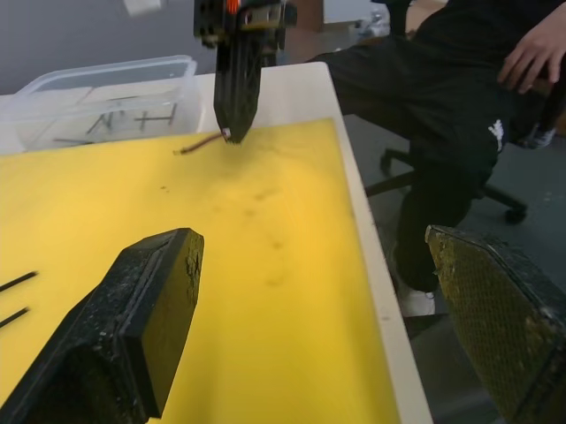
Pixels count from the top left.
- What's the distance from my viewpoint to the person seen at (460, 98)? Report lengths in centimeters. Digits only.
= 81.7
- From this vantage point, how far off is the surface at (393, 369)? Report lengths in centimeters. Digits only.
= 18.0
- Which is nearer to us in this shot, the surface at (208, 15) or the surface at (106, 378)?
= surface at (106, 378)
